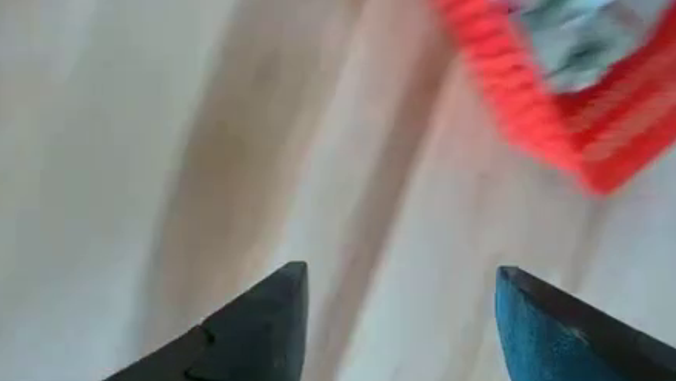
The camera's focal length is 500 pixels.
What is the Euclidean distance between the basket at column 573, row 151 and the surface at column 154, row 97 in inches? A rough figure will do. 6
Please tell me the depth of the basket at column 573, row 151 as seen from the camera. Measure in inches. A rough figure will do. 6
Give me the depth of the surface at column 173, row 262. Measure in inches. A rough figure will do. 7
